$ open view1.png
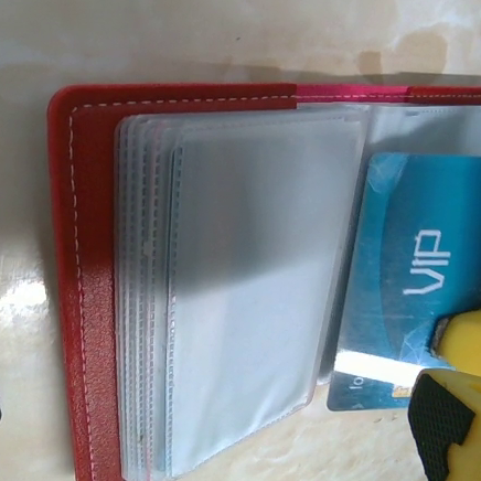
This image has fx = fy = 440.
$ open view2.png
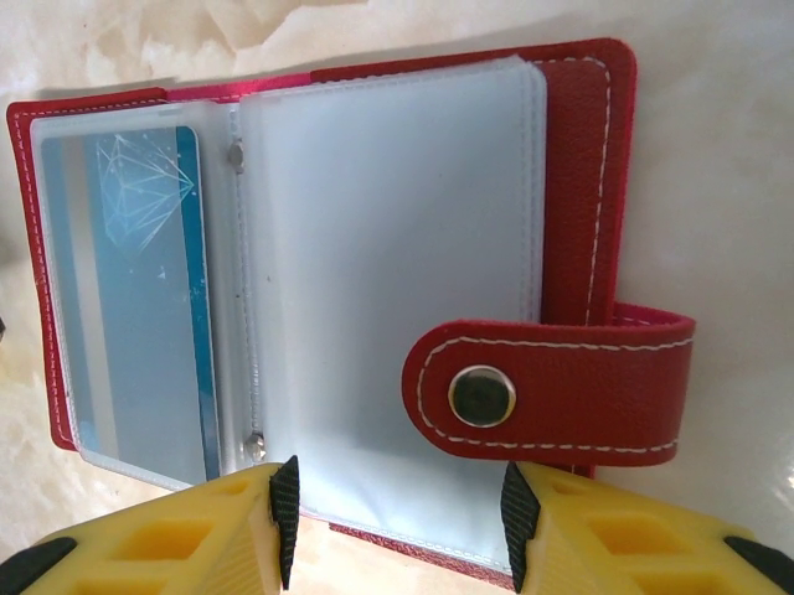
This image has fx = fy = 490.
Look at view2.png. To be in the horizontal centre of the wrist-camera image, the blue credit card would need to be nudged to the right.
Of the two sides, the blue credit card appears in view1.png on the right.
